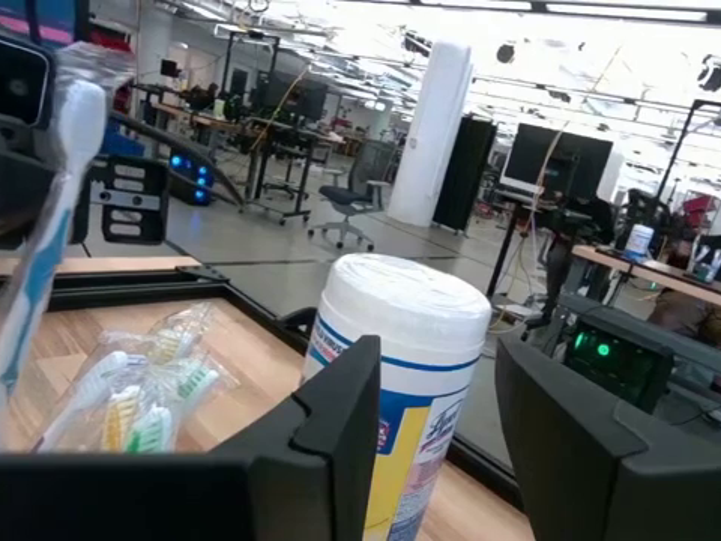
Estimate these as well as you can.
(1) how far away is the spot at (472,116) from the spot at (556,63)
In feet, please. No need to be exact. Tell me briefly.
Solution: About 4 ft, straight-line.
(2) how far away is the spot at (322,404) from the spot at (314,178)
In feet, please. No need to be exact. Tell me briefly.
Solution: About 20 ft, straight-line.
(3) how far away is the spot at (434,223) from the spot at (505,187)
In feet, please. No need to be exact. Tell me briefly.
Solution: About 9 ft, straight-line.
(4) Where along the depth axis is the spot at (505,187), counting from the camera, in feet? No need to be exact. Tell me briefly.
Solution: Maybe 12 ft.
(5) Need the closer of the spot at (434,223) and the spot at (556,63) to the camera. Answer in a sentence.
Solution: I'd say the spot at (556,63).
(6) Which one is less deep in the scene, the spot at (568,305) or the spot at (314,178)? Tell me briefly.
Solution: The spot at (568,305).
(7) I need to know if the spot at (472,116) is closer than 10 ft to the camera.
Solution: no
